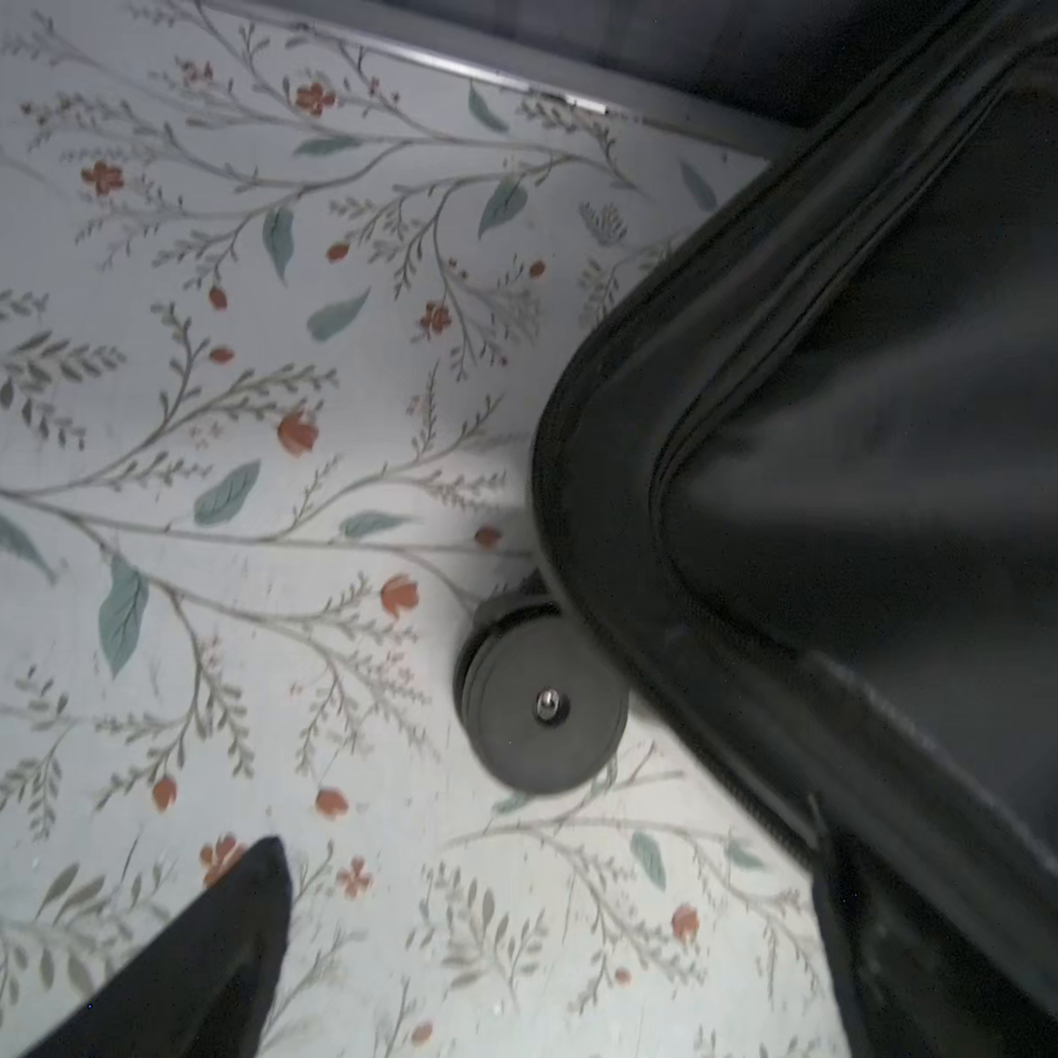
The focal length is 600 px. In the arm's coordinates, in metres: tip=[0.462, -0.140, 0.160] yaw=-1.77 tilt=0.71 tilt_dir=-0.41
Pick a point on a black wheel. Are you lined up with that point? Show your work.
Black wheel: at (543, 699)
Spot straight below the gripper: (487, 769)
Error right in the image: about 0.018 m
Error up in the image: about 0.021 m
Image right, in the arm's axes = (cos(yaw), sin(yaw)) = (cos(-1.77), sin(-1.77)) = (-0.198, -0.980)
Image up, in the arm's axes = (-sin(yaw), cos(yaw)) = (0.980, -0.198)
Move = error right * image right + error up * image up = 0.018 * (-0.198, -0.980) + 0.021 * (0.980, -0.198) = (0.017, -0.022) m
New position = tip + move = (0.462, -0.140) + (0.017, -0.022) = (0.479, -0.162) m
Distance to move = sqrt(0.017^2 + (-0.022)^2) = 0.028 m
Lined up (within 0.02 m)? 0.028 >= 0.02, so no
